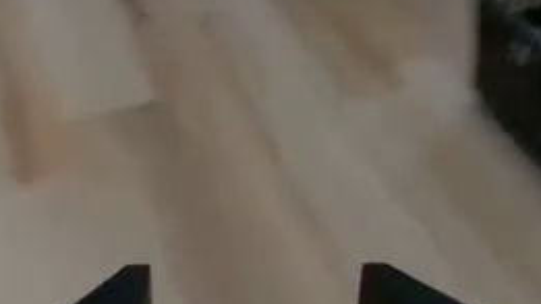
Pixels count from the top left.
From the camera, how far is the surface at 9,61, in millimeters?
Answer: In this image, the depth of the surface at 9,61 is roughly 286mm.
What's the camera depth reading for the surface at 326,79, in millimeters?
Answer: In this image, the depth of the surface at 326,79 is roughly 288mm.
Estimate how far the surface at 9,61 lies from the surface at 154,29 in the physical scene. I need it in millimeters.
Answer: In the real scene, the surface at 154,29 and the surface at 9,61 are separated by 66mm, point to point.
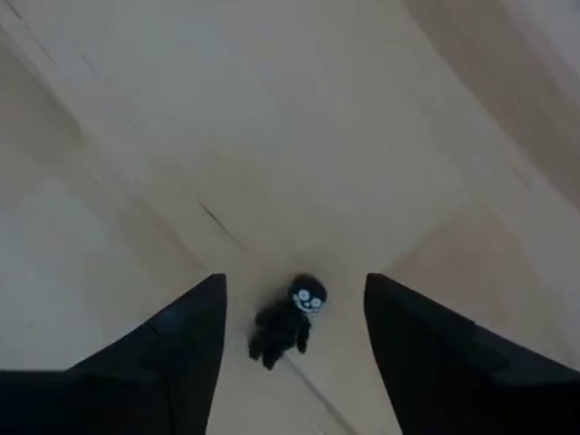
From the camera, how far is the tiny black trinket at pixel 285,320, in millimeters?
Answer: In this image, the depth of the tiny black trinket at pixel 285,320 is roughly 136mm.
What's the camera depth reading for the surface at 406,185, in millimeters?
Answer: In this image, the depth of the surface at 406,185 is roughly 144mm.
Estimate how far the surface at 184,138 lies from the tiny black trinket at pixel 285,320 in the physical scene. I need it in millimeters.
Answer: In the real scene, the tiny black trinket at pixel 285,320 and the surface at 184,138 are separated by 72mm, point to point.
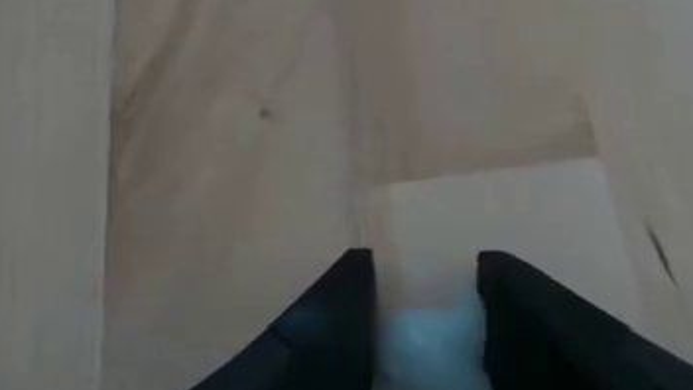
From the camera, how far is the surface at 503,225, in millimeters?
Answer: In this image, the depth of the surface at 503,225 is roughly 97mm.
What's the camera depth reading for the small white trinket at pixel 440,367, in millimeters?
Answer: In this image, the depth of the small white trinket at pixel 440,367 is roughly 93mm.
Estimate how far the surface at 503,225 lies from the small white trinket at pixel 440,367 in the physical scene. I need it in millimeters.
Answer: In the real scene, the small white trinket at pixel 440,367 and the surface at 503,225 are separated by 23mm, point to point.
